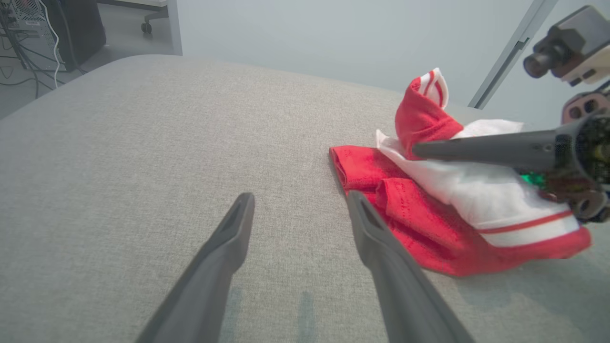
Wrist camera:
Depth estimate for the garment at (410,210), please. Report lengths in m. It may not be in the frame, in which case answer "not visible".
0.174 metres or so.
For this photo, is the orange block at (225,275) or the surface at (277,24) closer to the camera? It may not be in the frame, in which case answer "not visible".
not visible
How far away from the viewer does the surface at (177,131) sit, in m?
It's about 0.240 metres away.
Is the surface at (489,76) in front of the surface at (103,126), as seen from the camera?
Nope
